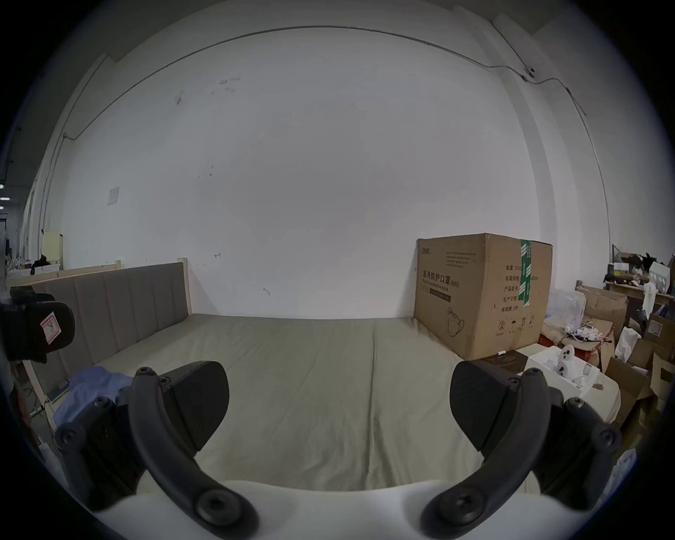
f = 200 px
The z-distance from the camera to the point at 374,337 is 89.7 cm.
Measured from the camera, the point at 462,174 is 109.7 cm away.
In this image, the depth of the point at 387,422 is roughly 37.9 cm.
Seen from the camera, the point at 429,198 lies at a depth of 112.0 cm.
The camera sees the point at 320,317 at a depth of 117.5 cm.
